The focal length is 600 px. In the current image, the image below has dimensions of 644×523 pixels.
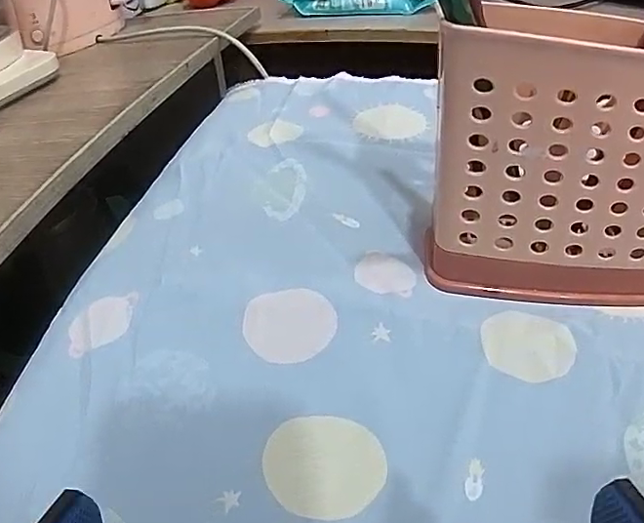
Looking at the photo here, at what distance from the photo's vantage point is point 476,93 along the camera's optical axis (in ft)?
0.841

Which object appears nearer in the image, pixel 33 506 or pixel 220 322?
pixel 33 506

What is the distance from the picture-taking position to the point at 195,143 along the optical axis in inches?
18.95

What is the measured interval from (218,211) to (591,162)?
0.238 metres

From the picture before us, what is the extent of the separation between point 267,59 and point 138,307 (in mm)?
490

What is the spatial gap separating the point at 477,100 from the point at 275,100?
0.301m

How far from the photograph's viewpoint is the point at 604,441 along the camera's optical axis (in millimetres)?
238

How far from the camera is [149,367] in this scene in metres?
0.295

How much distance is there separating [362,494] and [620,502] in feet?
0.520

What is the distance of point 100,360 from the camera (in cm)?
30.1

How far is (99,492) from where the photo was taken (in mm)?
240

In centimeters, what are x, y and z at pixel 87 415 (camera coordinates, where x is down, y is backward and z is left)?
(7.4, -27.5, 11.7)

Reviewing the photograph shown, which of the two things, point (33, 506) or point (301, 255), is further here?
point (301, 255)

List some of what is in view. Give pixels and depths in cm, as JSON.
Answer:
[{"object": "pink basket", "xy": [595, 182], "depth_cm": 27.0}]

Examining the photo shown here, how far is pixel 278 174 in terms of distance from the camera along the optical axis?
0.425 metres

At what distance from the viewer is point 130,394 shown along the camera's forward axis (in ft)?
0.924

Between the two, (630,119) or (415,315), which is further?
(415,315)

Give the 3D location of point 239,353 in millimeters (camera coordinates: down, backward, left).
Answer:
(46, -297, 41)
